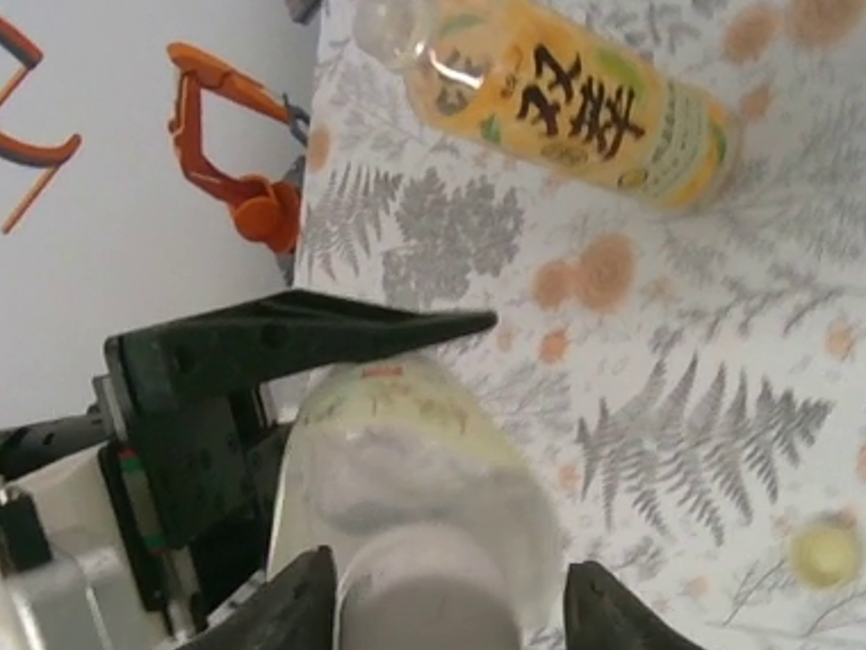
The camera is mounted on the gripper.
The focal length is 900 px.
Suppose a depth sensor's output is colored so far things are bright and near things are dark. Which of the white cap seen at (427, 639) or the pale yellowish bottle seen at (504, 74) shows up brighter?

the pale yellowish bottle

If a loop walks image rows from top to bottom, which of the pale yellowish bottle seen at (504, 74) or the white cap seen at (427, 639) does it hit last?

the white cap

